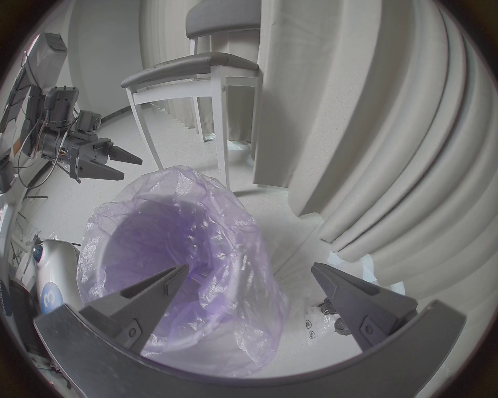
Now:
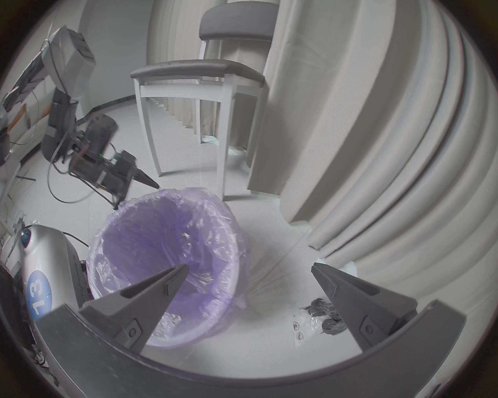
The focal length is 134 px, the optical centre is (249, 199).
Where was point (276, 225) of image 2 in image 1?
[285, 219]
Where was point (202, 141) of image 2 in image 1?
[205, 140]
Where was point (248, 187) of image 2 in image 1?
[254, 181]
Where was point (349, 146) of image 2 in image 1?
[356, 127]
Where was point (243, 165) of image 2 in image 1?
[248, 160]
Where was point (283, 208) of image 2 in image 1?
[291, 201]
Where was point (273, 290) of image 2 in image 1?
[284, 287]
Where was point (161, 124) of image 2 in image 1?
[164, 127]
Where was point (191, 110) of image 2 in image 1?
[191, 109]
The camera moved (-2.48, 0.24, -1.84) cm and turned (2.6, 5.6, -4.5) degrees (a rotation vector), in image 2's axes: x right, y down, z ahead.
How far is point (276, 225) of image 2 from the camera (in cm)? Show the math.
In image 1: (285, 219)
Lens distortion: small
Corrected for the turn = (285, 219) rotated by (-2.6, -5.6, 4.5) degrees = (270, 227)
Shift in x = 270 - 276 = -6 px, too small to triangulate
Estimated depth ≈ 50.4 cm
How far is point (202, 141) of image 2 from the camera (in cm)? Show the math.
In image 1: (205, 140)
Lens distortion: small
Corrected for the turn = (205, 140) rotated by (-2.6, -5.6, 4.5) degrees = (196, 141)
Shift in x = 196 - 202 = -6 px, too small to triangulate
Estimated depth ≈ 82.1 cm
